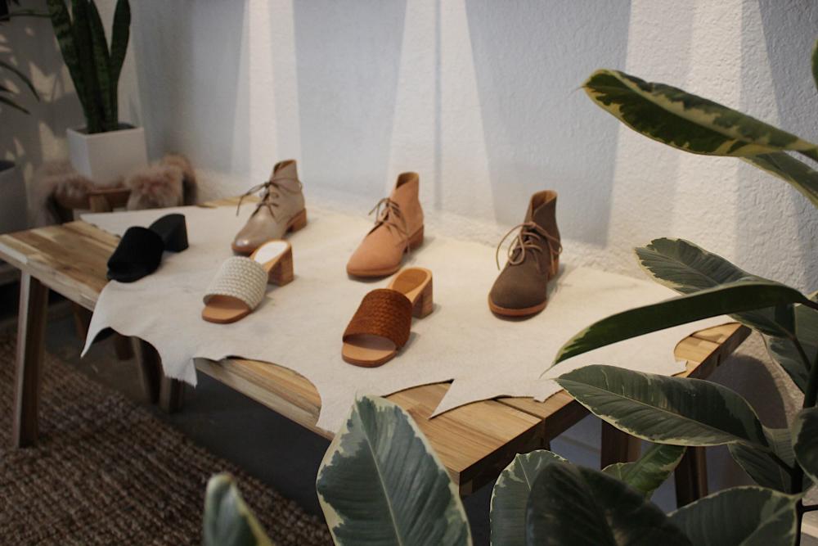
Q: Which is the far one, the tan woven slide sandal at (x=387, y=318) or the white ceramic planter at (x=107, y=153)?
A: The white ceramic planter.
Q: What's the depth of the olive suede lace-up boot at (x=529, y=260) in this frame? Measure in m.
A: 1.89 metres.
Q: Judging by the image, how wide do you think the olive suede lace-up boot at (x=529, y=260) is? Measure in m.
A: 0.10 metres.
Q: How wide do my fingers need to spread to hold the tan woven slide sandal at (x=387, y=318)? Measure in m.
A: 0.09 metres.
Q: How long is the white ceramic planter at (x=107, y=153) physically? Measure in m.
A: 0.18 metres.
